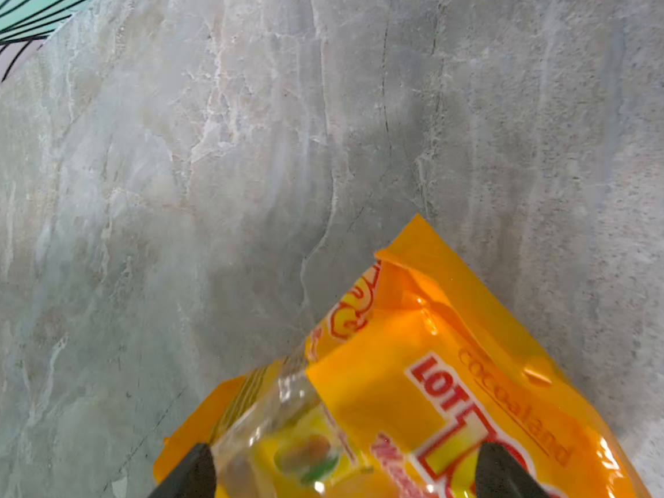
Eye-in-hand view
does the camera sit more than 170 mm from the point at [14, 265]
Yep
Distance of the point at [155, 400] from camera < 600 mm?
Yep
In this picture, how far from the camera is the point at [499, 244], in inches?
Maybe 6.8 in.
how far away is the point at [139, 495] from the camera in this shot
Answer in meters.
Maybe 0.279 m.
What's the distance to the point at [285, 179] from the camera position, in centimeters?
Somewhere near 21.6 cm.
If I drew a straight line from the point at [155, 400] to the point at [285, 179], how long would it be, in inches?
Around 6.7 in, point to point.
